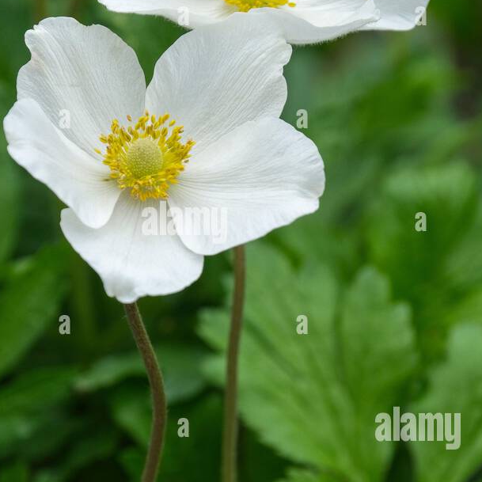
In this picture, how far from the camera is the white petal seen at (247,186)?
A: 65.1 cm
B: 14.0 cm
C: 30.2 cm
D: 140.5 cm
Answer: C: 30.2 cm
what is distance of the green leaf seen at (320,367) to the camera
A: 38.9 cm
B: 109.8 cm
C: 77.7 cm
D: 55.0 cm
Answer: A: 38.9 cm
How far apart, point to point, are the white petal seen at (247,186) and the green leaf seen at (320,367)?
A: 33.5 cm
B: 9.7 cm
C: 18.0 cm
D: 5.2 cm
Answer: B: 9.7 cm
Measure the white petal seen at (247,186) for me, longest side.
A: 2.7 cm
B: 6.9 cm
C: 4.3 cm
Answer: A: 2.7 cm
